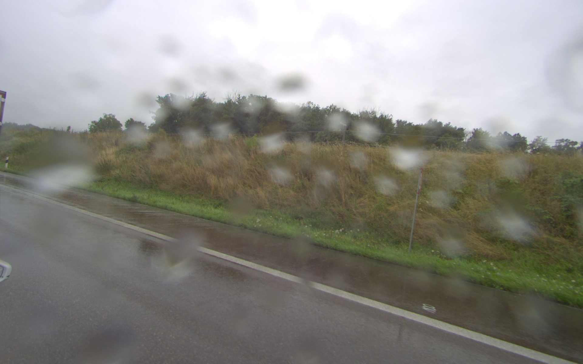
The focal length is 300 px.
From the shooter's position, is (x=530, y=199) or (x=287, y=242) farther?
(x=530, y=199)

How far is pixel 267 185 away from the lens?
16.1 metres

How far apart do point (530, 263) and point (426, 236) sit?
9.84ft

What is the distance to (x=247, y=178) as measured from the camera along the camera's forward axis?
17.1 m

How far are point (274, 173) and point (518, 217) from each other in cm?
1127

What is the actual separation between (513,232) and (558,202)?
2123 millimetres

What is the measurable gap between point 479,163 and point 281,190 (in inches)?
373

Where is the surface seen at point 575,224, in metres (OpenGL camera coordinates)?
(9.42, -1.11, -9.97)

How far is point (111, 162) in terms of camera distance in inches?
975

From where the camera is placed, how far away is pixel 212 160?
18.4 metres

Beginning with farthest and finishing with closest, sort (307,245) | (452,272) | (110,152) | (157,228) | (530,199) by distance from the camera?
1. (110,152)
2. (530,199)
3. (307,245)
4. (157,228)
5. (452,272)

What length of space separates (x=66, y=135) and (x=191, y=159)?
2928 cm

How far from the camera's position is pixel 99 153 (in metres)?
27.5

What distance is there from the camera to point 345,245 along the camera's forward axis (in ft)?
29.3

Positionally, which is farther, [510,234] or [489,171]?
[489,171]

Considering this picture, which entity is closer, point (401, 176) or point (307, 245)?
point (307, 245)

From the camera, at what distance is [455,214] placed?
442 inches

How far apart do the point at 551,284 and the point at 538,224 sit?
343 cm

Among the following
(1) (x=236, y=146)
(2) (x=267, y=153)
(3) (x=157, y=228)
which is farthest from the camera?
(1) (x=236, y=146)

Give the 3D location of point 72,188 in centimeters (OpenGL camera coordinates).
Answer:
(-1264, 7, -1719)

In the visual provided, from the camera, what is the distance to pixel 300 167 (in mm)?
16548

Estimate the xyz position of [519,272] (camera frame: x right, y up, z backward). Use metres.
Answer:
(6.48, -2.27, -8.58)

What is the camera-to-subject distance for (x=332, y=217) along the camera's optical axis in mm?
12782
